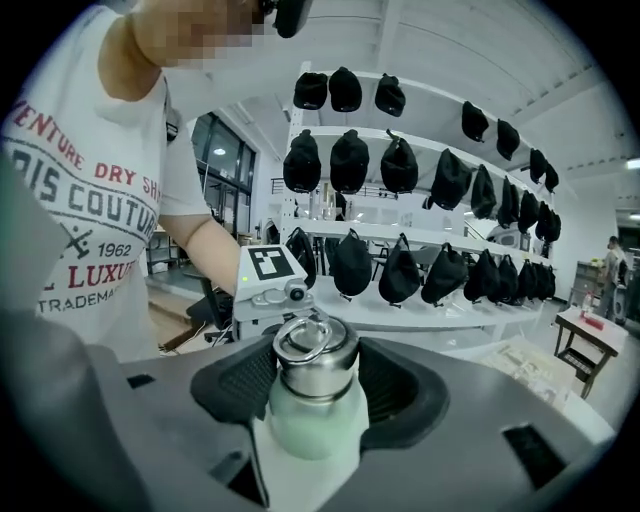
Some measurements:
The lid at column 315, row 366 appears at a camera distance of 8 centimeters.
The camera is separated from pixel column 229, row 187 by 436 centimeters.
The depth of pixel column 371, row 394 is 8 centimeters.
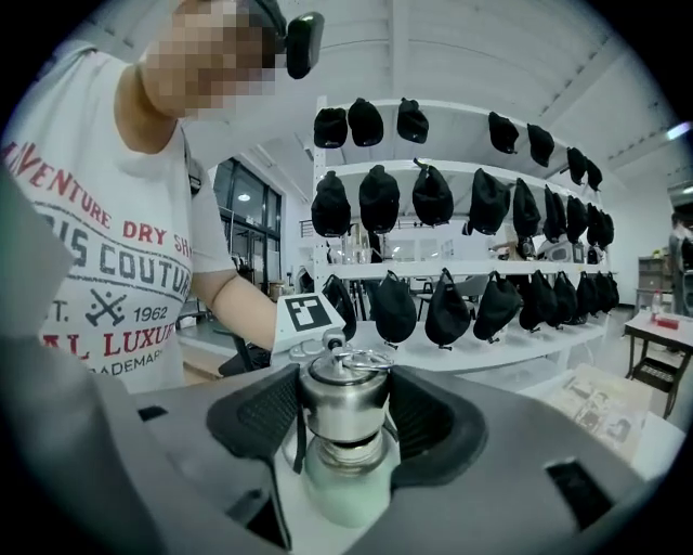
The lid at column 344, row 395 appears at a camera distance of 8 centimeters.
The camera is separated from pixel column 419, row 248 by 507 centimeters.
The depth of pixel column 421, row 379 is 8 centimeters.
